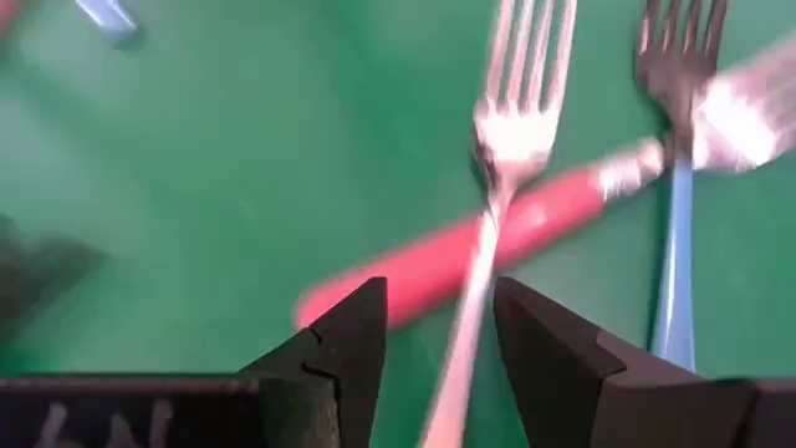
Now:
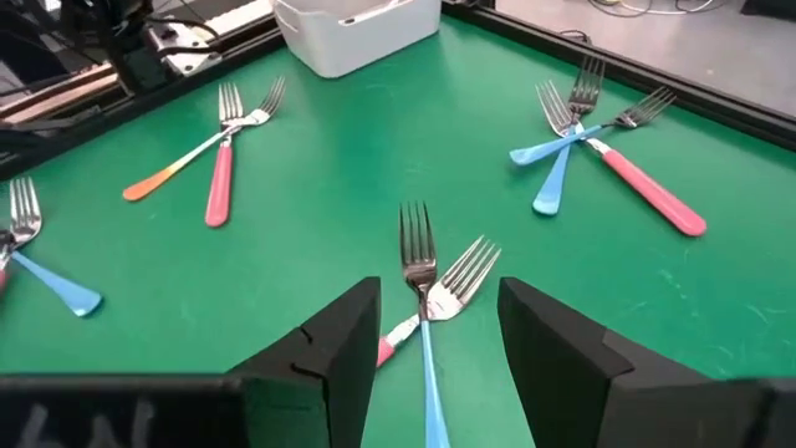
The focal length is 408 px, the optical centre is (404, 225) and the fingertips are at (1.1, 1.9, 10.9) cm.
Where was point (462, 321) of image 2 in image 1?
[776, 173]
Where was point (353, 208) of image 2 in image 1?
out of view
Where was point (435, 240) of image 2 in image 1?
[724, 24]
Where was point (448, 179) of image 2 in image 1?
out of view
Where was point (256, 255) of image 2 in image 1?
out of view
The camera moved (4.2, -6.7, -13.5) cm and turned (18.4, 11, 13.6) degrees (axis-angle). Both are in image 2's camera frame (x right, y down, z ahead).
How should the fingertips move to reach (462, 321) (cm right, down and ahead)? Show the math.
In image 1: (776, 173)
Lens distortion: small
Without the rotation = (776, 173) rotated by (-18.4, -11, -13.6) degrees = (644, 237)
Shift in x = 644 − 462 = 182 px
Pixels from centre = 644 − 404 = 240 px
Depth = (focal length × move right − pixels from centre × move ahead) / shift = (408 × 4.2 − 240 × (-13.5)) / 182 = (1713.6 − (-3240)) / 182 = 4953.6 / 182 = 27.2 cm
Right of the camera = (x − centre x) × depth / focal length = (462 − 404) × 27.2 / 408 = 3.9 cm
Down from the camera = (y − centre y) × depth / focal length = (321 − 225) × 27.2 / 408 = 6.4 cm
Offset = (right, down, depth) − fingertips = (3.9, 6.4, 27.2) − (1.1, 1.9, 10.9) = (2.8, 4.5, 16.3) cm
Between the fingers? no
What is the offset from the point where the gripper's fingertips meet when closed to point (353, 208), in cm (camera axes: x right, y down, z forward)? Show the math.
In image 1: out of view, so can't triangulate
Estimated depth ≈ 35.4 cm
Right of the camera = (x − centre x) × depth / focal length = (353 − 404) × 35.4 / 408 = -4.4 cm
Down from the camera = (y − centre y) × depth / focal length = (208 − 225) × 35.4 / 408 = -1.5 cm
Offset = (right, down, depth) − fingertips = (-4.4, -1.5, 35.4) − (1.1, 1.9, 10.9) = (-5.5, -3.4, 24.5) cm
Between the fingers? no
